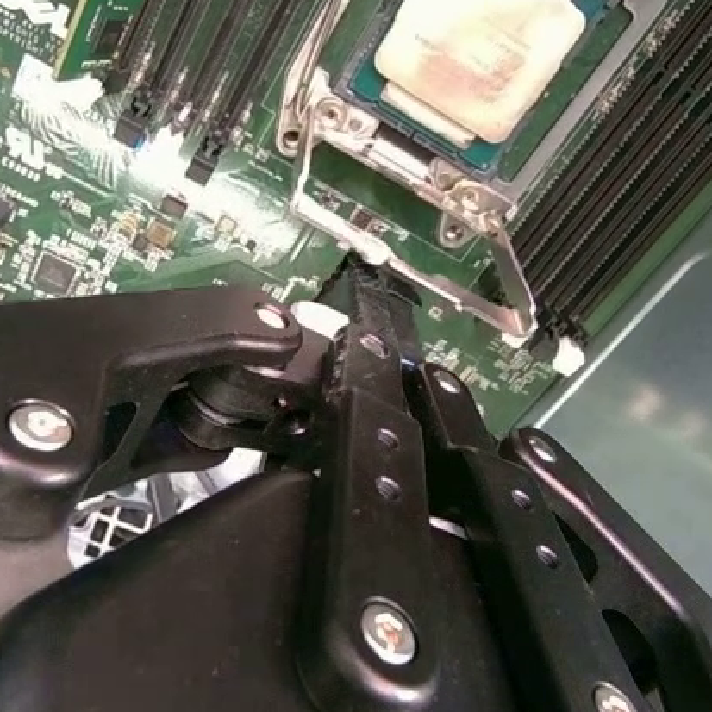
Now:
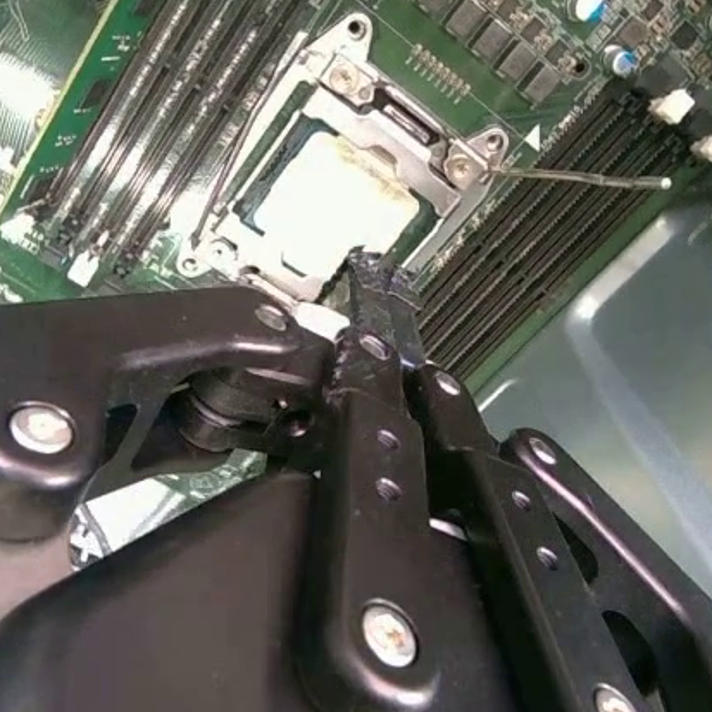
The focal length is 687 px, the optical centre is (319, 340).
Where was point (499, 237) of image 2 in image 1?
[683, 60]
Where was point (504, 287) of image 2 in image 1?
[688, 130]
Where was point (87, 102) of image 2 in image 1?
out of view
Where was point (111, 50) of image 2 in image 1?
out of view
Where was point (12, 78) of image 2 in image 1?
out of view
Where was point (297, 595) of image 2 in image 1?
on the gripper
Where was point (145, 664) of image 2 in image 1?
on the gripper
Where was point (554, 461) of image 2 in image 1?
on the gripper
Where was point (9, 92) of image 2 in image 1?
out of view
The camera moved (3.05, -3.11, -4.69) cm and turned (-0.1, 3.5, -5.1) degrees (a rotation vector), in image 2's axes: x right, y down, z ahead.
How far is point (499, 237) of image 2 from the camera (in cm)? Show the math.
In image 1: (683, 60)
Lens distortion: small
Without the rotation = (683, 60) rotated by (0.1, -3.5, 5.1) degrees = (654, 98)
Disparity in x = 654 - 499 = 155 px
Pixels from centre = 654 - 319 = 335 px
Depth = (focal length * move right - pixels from centre * move ahead) / disparity = (687 * 3.05 - 335 * (-4.69)) / 155 = (2095.35 - (-1571.15)) / 155 = 3666.5 / 155 = 23.7 cm
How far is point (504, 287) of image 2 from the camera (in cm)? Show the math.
In image 1: (688, 130)
Lens distortion: small
Without the rotation = (688, 130) rotated by (0.1, -3.5, 5.1) degrees = (652, 166)
Disparity in x = 652 - 504 = 148 px
Pixels from centre = 652 - 319 = 333 px
Depth = (focal length * move right - pixels from centre * move ahead) / disparity = (687 * 3.05 - 333 * (-4.69)) / 148 = (2095.35 - (-1561.77)) / 148 = 3657.12 / 148 = 24.7 cm
